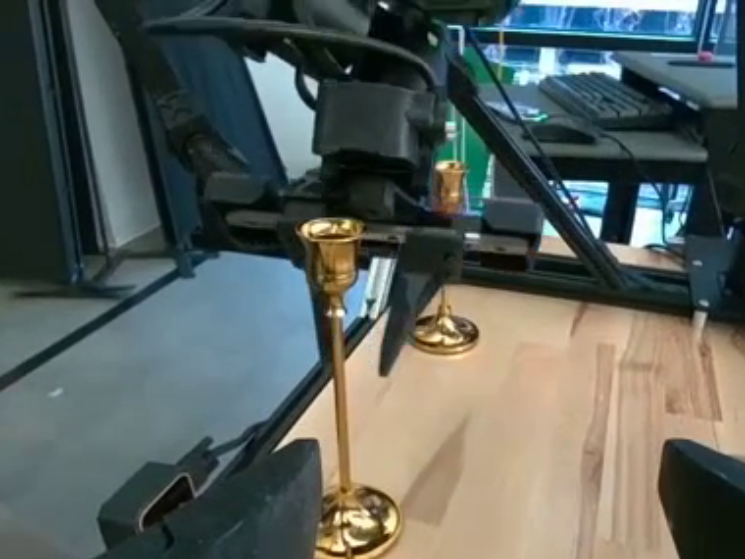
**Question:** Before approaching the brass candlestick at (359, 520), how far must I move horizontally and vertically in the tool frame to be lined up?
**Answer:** left 62 mm; down 174 mm

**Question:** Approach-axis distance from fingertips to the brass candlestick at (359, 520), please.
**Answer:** 229 mm

